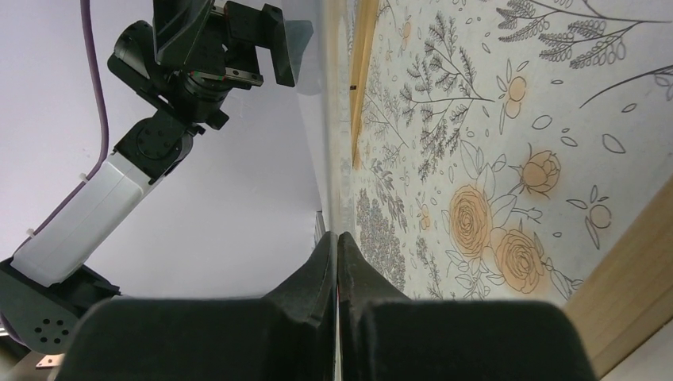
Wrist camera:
### Which is closer: the point at (139, 210), the point at (605, 336)?
point at (605, 336)

### Does the camera see the point at (67, 228) from a shorter distance than the point at (528, 221)? Answer yes or no.
no

### Quick one: depth of the point at (55, 264)? Measure in cm. Leave out the unit.
39.3

### I need the depth offset of the point at (53, 51) relative to the point at (640, 105), please. Measure in cm. Leave out the unit.
38.0

### Please determine how far apart the point at (67, 228) and the point at (605, 336) are. Measure in cm. Leave out the unit.
47.9

